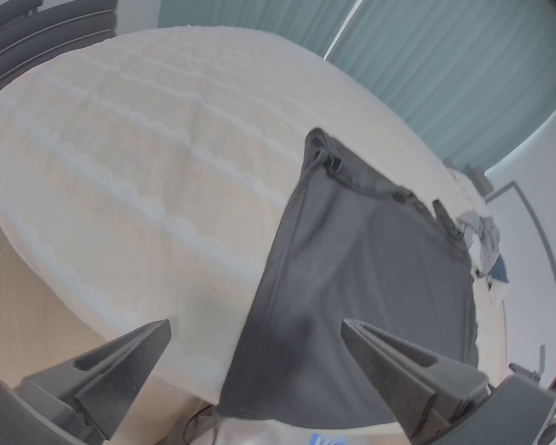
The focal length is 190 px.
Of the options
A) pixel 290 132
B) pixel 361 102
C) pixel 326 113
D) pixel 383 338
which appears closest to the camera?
pixel 383 338

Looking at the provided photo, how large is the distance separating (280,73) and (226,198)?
0.406m

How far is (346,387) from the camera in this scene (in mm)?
122

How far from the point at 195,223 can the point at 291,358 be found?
12.3cm

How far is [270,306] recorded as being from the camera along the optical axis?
5.05 inches

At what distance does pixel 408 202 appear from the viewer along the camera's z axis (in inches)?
12.34

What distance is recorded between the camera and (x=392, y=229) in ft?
0.799

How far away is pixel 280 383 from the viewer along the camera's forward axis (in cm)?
10.6

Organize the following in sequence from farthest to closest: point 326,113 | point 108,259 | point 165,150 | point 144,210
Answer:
point 326,113
point 165,150
point 144,210
point 108,259

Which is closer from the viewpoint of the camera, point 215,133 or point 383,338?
point 383,338

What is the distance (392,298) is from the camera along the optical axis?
18.6 centimetres

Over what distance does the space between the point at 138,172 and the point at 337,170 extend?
21.8 centimetres

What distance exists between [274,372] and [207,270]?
86 millimetres

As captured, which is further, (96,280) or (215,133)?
(215,133)

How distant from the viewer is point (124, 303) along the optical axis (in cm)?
8.7

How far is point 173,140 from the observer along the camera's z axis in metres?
0.154

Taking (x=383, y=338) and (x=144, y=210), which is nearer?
(x=383, y=338)

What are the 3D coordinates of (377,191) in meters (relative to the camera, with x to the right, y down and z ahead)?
(0.147, -0.047, 0.262)

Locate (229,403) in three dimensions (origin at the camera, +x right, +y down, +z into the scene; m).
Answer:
(-0.028, 0.120, 0.089)

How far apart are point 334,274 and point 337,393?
0.104 meters

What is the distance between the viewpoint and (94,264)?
0.085 meters

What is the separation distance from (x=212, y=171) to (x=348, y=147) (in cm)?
24.7

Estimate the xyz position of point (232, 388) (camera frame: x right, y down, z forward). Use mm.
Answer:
(-27, 109, 93)
